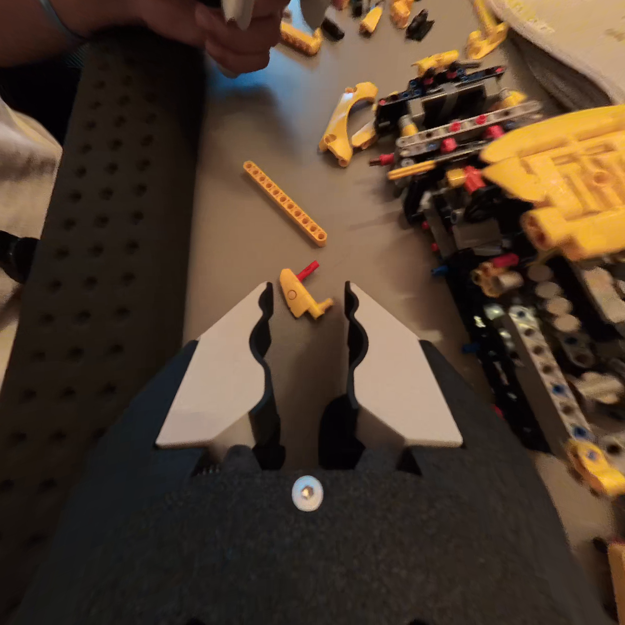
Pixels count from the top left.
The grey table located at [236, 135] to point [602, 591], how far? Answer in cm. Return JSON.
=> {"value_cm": 33.8}
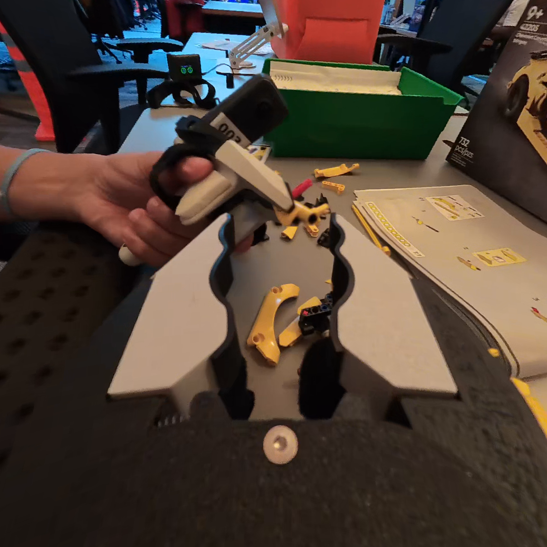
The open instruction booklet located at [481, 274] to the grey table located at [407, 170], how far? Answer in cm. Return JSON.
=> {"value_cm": 23.7}
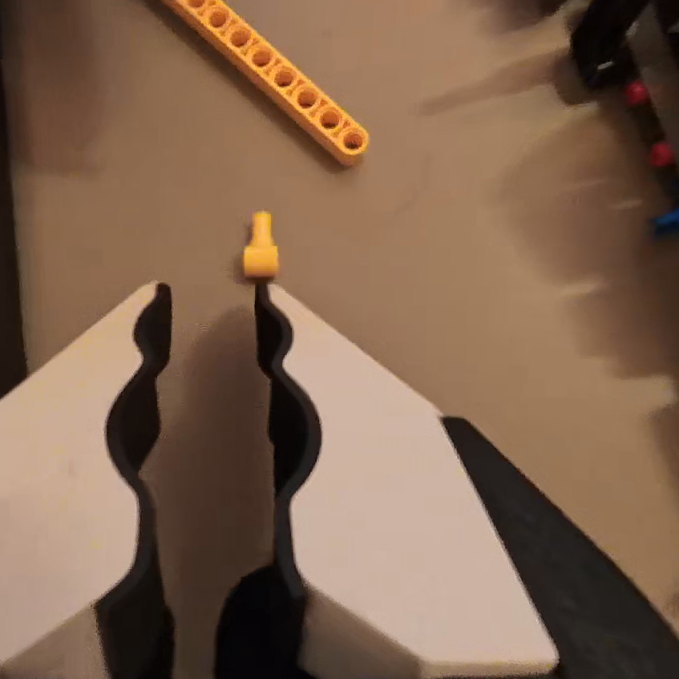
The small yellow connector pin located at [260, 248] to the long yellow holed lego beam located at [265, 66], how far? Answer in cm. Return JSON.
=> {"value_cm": 4.7}
